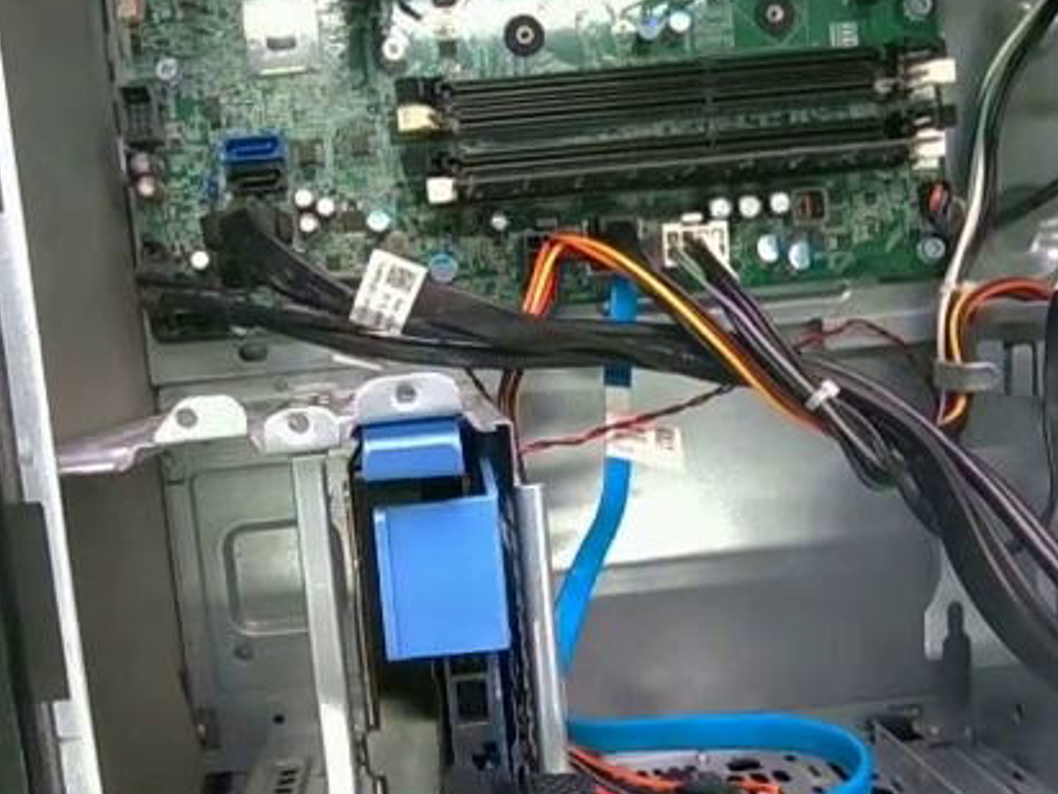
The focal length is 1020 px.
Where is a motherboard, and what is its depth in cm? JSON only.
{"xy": [437, 32], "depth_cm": 30.0}
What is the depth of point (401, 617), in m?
0.17
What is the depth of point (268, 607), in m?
0.33
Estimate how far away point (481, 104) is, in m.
0.30
